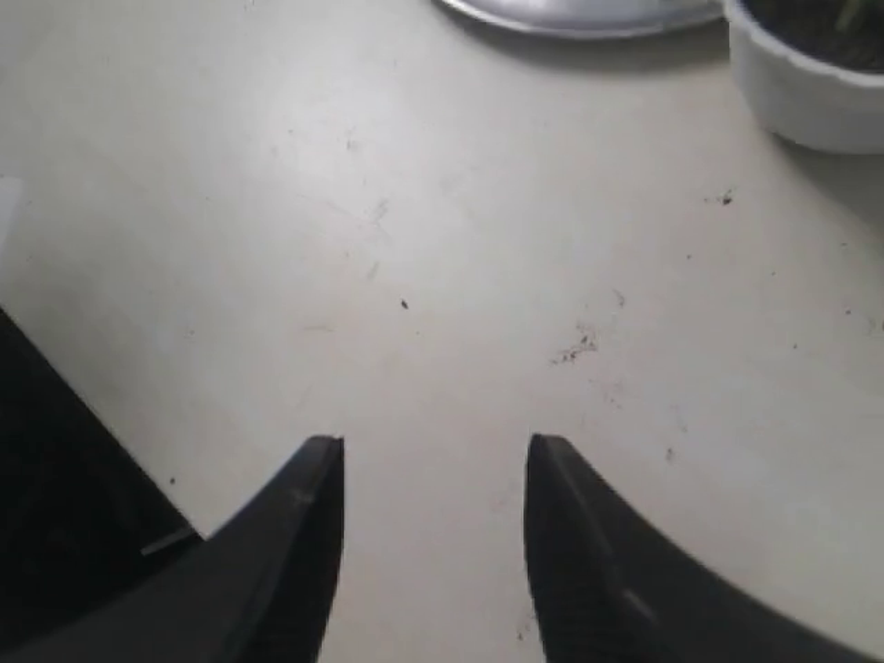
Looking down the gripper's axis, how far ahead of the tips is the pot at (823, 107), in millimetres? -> Approximately 126 mm.
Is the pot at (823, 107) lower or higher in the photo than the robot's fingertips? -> Higher.
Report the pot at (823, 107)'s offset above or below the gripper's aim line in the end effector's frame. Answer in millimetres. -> Up: 54 mm.
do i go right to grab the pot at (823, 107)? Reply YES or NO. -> YES.
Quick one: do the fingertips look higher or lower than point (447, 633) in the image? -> Higher.
